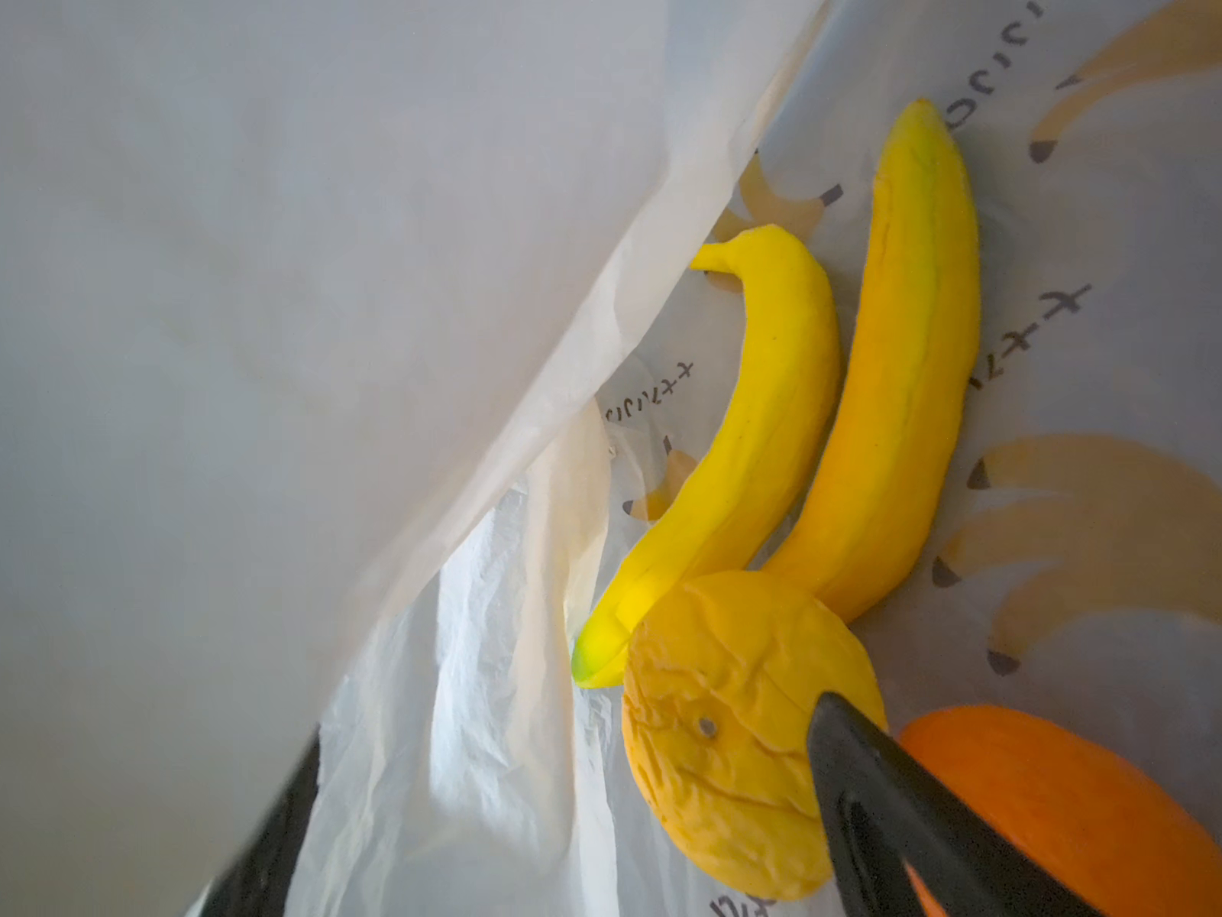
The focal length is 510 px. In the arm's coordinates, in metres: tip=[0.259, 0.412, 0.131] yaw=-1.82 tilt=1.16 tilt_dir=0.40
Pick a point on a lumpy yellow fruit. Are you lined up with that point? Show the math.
Lumpy yellow fruit: at (722, 740)
Where the gripper would land if lowered straight down: (707, 722)
Error right in the image ≈ 0.002 m
Error up in the image ≈ -0.004 m
Image right, in the arm's axes = (cos(yaw), sin(yaw)) = (cos(-1.82), sin(-1.82)) = (-0.247, -0.969)
Image up, in the arm's axes = (-sin(yaw), cos(yaw)) = (0.969, -0.247)
Move = error right × image right + error up × image up = 0.002 × (-0.247, -0.969) + (-0.004) × (0.969, -0.247) = (-0.004, -0.001) m
Goal = tip + move = (0.259, 0.412) + (-0.004, -0.001) = (0.255, 0.411) m
Length of the move = √((-0.004)² + (-0.001)²) = 0.004 m
Lined up (within 0.02 m)? 0.004 < 0.02, so yes
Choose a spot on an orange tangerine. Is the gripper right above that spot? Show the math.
Orange tangerine: at (1080, 801)
Where the gripper would land if lowered straight down: (707, 722)
Error right in the image ≈ 0.051 m
Error up in the image ≈ -0.011 m
Image right, in the arm's axes = (cos(yaw), sin(yaw)) = (cos(-1.82), sin(-1.82)) = (-0.247, -0.969)
Image up, in the arm's axes = (-sin(yaw), cos(yaw)) = (0.969, -0.247)
Move = error right × image right + error up × image up = 0.051 × (-0.247, -0.969) + (-0.011) × (0.969, -0.247) = (-0.023, -0.047) m
Goal = tip + move = (0.259, 0.412) + (-0.023, -0.047) = (0.236, 0.365) m
Length of the move = √((-0.023)² + (-0.047)²) = 0.052 m
Lined up (within 0.02 m)? 0.052 ≥ 0.02, so no
